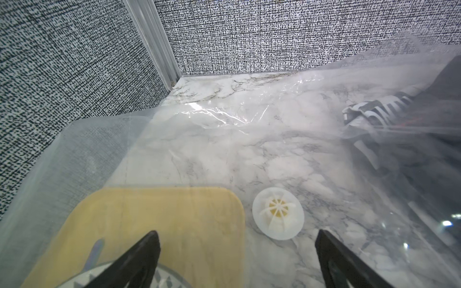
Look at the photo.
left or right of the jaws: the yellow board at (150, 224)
Left
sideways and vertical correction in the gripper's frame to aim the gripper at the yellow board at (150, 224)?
9.8 cm to the left, 7.0 cm down
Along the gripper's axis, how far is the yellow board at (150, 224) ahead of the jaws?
6.5 cm
